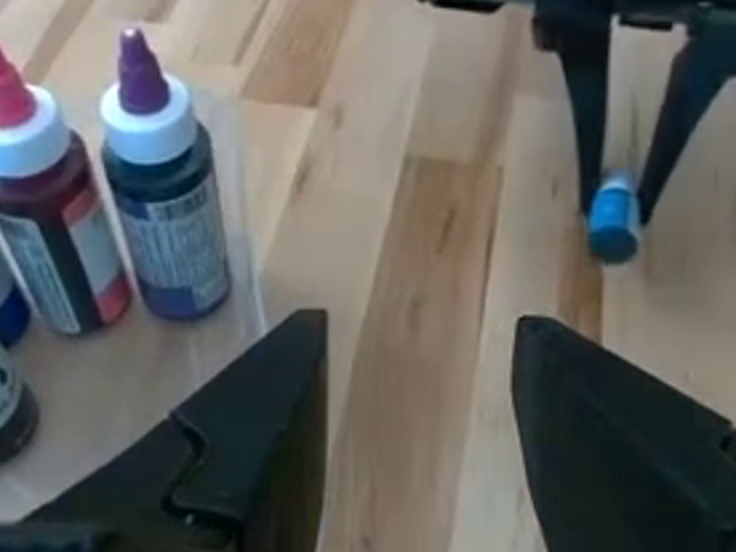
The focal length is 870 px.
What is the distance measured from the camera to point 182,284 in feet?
1.03

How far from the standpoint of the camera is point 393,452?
304mm

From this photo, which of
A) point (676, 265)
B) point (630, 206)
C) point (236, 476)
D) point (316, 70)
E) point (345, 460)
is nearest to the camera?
point (236, 476)

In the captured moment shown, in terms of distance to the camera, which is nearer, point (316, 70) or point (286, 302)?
point (286, 302)

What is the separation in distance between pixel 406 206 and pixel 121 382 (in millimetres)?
136

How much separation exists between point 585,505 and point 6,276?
265 mm

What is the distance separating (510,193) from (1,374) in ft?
0.70

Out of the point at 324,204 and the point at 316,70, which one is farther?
the point at 316,70

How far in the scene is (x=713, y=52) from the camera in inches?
11.98

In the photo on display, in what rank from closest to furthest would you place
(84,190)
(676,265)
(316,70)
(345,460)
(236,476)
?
(236,476)
(84,190)
(345,460)
(676,265)
(316,70)

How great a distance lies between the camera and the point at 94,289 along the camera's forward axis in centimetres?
30.8

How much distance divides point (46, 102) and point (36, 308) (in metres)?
0.09

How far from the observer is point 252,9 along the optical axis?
44.6cm

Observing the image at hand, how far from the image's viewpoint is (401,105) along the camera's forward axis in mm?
405

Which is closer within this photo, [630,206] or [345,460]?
[345,460]

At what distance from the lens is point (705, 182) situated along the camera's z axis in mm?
379

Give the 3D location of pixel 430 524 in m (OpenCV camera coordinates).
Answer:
(0.020, 0.081, 0.290)

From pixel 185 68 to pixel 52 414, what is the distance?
0.19 meters

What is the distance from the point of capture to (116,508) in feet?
0.20

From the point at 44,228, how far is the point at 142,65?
6.4 centimetres

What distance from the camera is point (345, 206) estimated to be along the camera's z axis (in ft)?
1.21

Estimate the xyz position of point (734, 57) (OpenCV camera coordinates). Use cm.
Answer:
(13.1, -7.8, 30.4)

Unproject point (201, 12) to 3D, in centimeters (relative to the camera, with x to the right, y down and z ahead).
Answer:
(-8.8, -13.9, 44.4)
